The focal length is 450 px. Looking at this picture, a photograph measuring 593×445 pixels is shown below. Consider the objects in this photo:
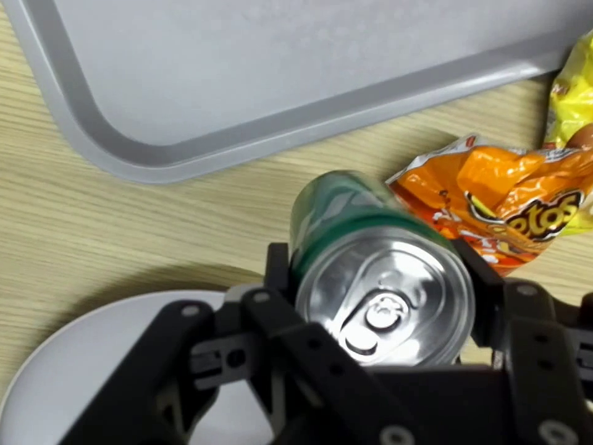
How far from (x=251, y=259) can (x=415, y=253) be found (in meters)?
0.180

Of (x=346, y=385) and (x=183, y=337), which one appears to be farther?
(x=183, y=337)

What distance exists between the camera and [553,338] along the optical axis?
0.094 metres

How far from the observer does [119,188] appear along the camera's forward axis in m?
0.277

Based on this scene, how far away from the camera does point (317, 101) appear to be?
10.73 inches

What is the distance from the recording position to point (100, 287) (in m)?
0.296

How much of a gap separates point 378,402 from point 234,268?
0.235 meters

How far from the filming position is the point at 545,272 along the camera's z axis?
336 millimetres

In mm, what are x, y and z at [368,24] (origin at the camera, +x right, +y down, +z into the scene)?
(42, -115, 262)

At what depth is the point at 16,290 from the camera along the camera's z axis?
0.950ft

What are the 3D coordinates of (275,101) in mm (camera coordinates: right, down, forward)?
(-13, -73, 270)

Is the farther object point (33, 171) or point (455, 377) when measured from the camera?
point (33, 171)

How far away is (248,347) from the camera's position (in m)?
0.114

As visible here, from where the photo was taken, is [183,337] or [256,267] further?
[256,267]

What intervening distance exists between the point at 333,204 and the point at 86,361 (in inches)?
9.13

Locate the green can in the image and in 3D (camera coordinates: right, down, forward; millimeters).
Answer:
[385, 288], at (27, 20, 140)

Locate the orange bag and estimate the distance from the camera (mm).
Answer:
[503, 198], 254 mm

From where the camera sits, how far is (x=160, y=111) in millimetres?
263

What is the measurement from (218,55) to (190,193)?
3.34 inches
